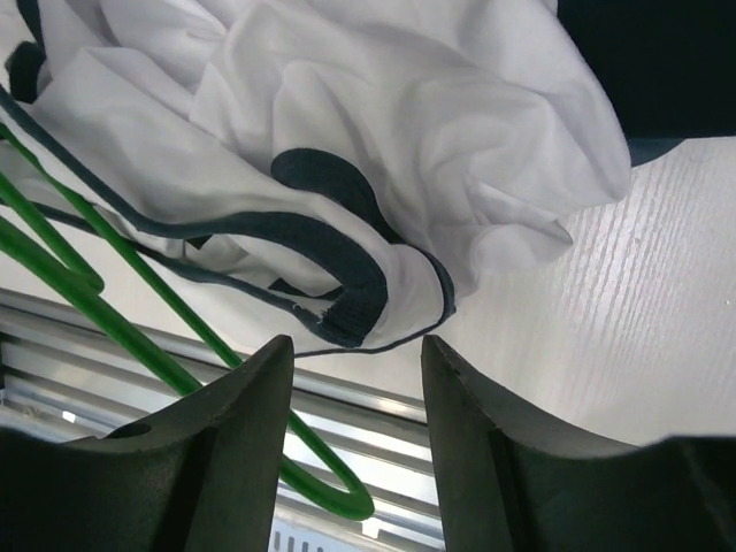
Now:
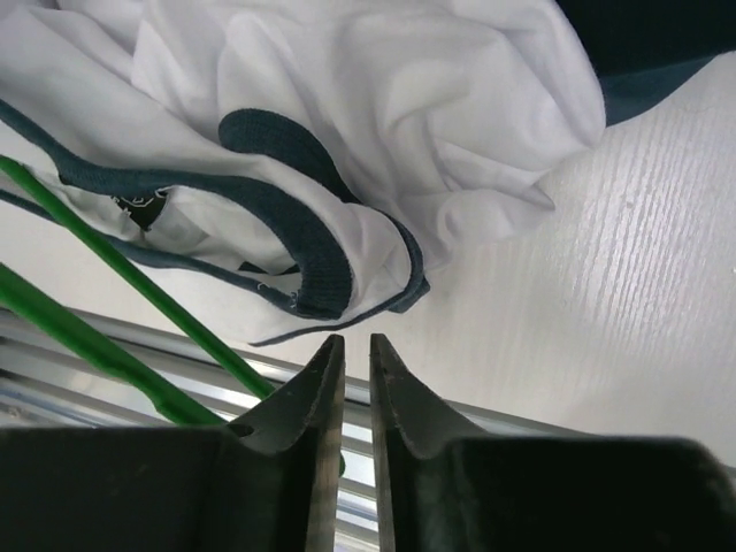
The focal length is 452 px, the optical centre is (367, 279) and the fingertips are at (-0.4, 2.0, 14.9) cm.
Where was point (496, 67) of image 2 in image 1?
[536, 125]
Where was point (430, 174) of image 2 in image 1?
[463, 209]
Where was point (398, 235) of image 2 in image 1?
[433, 272]
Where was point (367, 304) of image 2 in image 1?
[403, 332]
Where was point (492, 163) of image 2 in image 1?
[522, 203]
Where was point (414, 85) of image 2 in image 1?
[460, 134]
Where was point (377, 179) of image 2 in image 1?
[413, 211]
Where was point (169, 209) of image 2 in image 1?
[217, 235]
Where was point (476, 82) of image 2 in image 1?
[517, 135]
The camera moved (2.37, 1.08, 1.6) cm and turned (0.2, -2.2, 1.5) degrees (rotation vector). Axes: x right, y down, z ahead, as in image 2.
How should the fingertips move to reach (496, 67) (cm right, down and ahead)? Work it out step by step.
Match in image 1: (536, 125)
Lens distortion: small
Corrected for the turn = (536, 125) rotated by (-0.2, 2.2, -1.5) degrees = (552, 120)
Parallax in x = 552 - 496 = 56 px
Pixels from centre = 552 - 367 = 185 px
Depth = (focal length · move right - pixels from centre · move ahead) / parallax = (452 · 2.37 - 185 · 1.6) / 56 = (1071.24 - 296) / 56 = 775.24 / 56 = 13.8 cm
Right of the camera = (x - centre x) · depth / focal length = (496 - 367) · 13.8 / 452 = 3.9 cm
Down from the camera = (y - centre y) · depth / focal length = (67 - 279) · 13.8 / 452 = -6.5 cm
Offset = (right, down, depth) - fingertips = (3.9, -6.5, 13.8) - (-0.4, 2.0, 14.9) = (4.3, -8.5, -1.1) cm
Would closing now pinch that exact spot? no
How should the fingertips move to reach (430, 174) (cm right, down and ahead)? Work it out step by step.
Match in image 1: (463, 209)
Lens distortion: small
Corrected for the turn = (463, 209) rotated by (-0.2, 2.2, -1.5) degrees = (479, 207)
Parallax in x = 479 - 430 = 49 px
Pixels from centre = 479 - 367 = 112 px
Depth = (focal length · move right - pixels from centre · move ahead) / parallax = (452 · 2.37 - 112 · 1.6) / 49 = (1071.24 - 179.2) / 49 = 892.04 / 49 = 18.2 cm
Right of the camera = (x - centre x) · depth / focal length = (430 - 367) · 18.2 / 452 = 2.5 cm
Down from the camera = (y - centre y) · depth / focal length = (174 - 279) · 18.2 / 452 = -4.2 cm
Offset = (right, down, depth) - fingertips = (2.5, -4.2, 18.2) - (-0.4, 2.0, 14.9) = (2.9, -6.2, 3.3) cm
Would closing now pinch that exact spot? no
